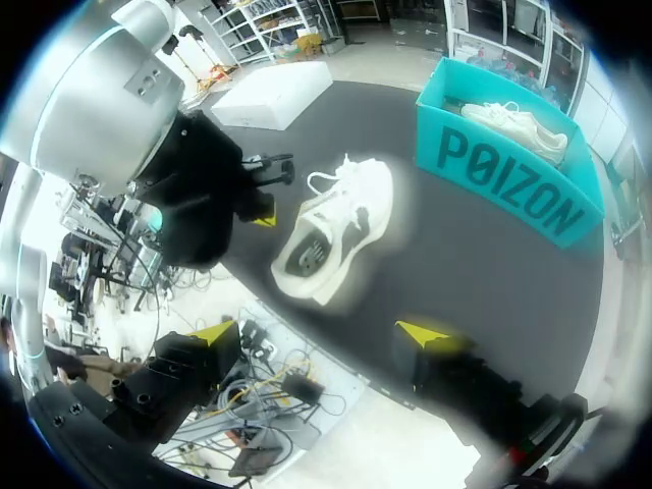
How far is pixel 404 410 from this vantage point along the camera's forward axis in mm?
784

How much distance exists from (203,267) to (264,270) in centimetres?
27.5

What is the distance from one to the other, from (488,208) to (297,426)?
1.049 metres

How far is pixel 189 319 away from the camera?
1379 millimetres

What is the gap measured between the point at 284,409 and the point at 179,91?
1180mm

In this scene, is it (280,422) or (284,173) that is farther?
(280,422)

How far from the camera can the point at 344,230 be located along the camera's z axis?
311mm

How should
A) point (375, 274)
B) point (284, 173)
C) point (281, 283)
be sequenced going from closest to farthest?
point (284, 173), point (281, 283), point (375, 274)

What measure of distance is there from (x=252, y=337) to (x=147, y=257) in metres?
1.316

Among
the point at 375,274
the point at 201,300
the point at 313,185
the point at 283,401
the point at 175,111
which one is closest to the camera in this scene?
the point at 175,111

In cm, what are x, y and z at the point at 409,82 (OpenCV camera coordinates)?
(92.9, -170.7, 159.6)

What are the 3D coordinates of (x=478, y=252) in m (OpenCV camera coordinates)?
(0.280, 0.009, 0.303)

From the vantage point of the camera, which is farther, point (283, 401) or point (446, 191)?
point (283, 401)

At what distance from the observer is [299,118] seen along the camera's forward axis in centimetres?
56.8

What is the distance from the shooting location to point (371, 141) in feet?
1.487

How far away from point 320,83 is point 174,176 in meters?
0.673

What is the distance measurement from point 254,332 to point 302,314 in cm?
79.9

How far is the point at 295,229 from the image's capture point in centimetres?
32.9

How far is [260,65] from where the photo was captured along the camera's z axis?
2.960m

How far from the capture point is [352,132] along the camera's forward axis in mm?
480

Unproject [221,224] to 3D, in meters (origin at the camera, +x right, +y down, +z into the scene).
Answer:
(-0.072, -0.016, 0.147)

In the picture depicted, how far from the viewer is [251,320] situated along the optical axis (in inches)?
41.69

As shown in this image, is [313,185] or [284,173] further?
[313,185]
